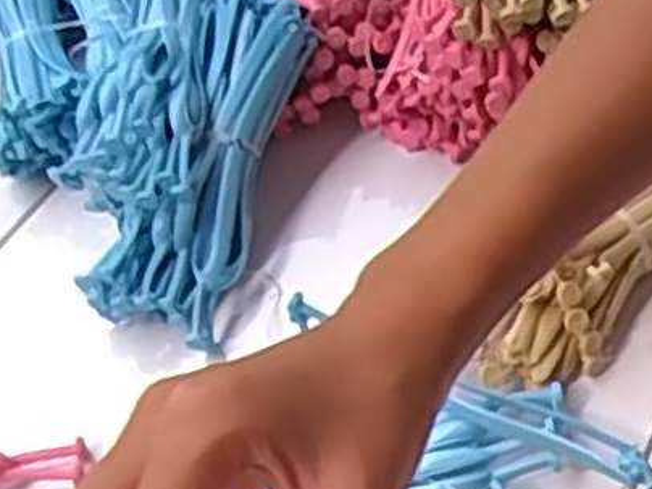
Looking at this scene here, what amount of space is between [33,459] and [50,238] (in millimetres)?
211

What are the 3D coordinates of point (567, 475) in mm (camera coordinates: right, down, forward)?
(116, 111, 542)

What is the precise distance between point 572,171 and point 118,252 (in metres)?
0.365

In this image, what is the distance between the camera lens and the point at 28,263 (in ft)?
2.537

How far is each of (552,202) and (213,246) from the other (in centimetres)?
33.9

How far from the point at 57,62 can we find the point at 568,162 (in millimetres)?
461

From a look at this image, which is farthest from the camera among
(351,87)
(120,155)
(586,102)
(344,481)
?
(351,87)

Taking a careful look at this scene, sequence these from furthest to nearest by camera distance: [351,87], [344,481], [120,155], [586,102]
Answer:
[351,87] → [120,155] → [586,102] → [344,481]

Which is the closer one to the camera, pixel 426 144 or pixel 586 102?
pixel 586 102

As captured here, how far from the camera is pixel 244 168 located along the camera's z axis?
64.5cm

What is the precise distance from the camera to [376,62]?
2.241 feet

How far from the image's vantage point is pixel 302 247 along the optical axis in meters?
0.785

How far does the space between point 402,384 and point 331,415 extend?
22 mm

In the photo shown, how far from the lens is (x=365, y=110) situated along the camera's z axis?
70.0 cm

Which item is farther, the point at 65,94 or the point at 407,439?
the point at 65,94

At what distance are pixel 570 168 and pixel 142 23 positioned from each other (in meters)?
0.422

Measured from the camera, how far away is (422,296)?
305mm

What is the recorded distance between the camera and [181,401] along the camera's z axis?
0.862 ft

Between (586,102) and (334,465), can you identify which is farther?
(586,102)

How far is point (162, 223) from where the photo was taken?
24.47 inches

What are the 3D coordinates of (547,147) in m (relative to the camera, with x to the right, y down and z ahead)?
(0.062, -0.027, 0.312)

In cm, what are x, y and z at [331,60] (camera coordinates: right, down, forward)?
(0.4, -11.1, 67.9)

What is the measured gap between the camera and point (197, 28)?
66.8 cm
